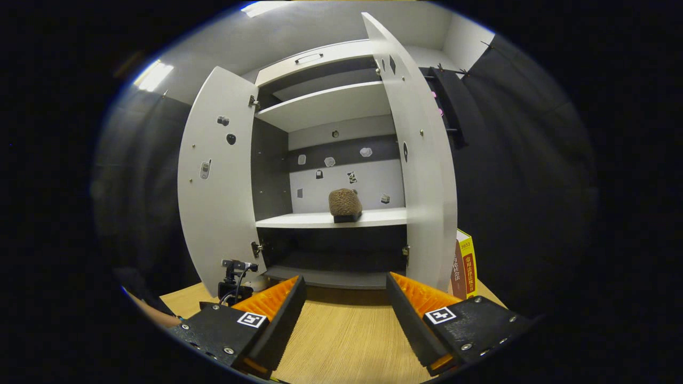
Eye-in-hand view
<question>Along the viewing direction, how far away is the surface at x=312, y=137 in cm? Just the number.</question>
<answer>76.2</answer>
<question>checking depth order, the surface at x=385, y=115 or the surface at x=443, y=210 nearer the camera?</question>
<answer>surface at x=443, y=210</answer>
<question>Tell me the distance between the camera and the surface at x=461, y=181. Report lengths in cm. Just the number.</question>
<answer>66.1</answer>
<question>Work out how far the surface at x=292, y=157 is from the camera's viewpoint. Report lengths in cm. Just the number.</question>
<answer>79.1</answer>
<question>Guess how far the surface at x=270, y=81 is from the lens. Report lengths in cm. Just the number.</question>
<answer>47.8</answer>
